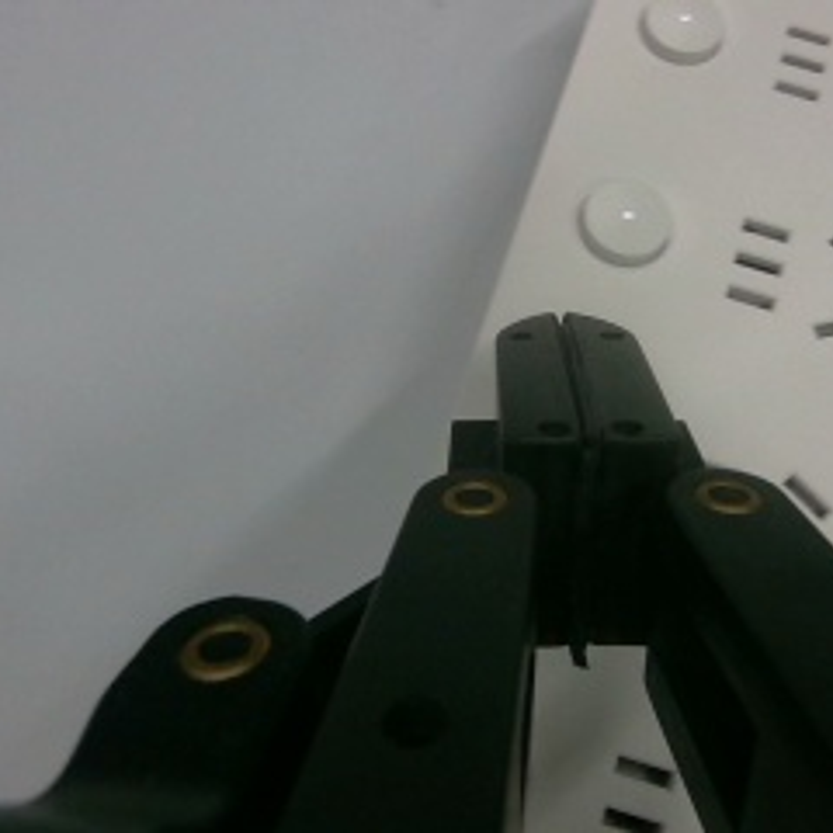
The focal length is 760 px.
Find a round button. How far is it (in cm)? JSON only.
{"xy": [626, 213], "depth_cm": 12.3}
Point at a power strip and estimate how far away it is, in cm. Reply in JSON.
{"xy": [730, 227], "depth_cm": 12.5}
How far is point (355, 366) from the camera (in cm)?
14.5
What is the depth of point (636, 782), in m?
0.100
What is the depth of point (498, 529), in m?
0.071
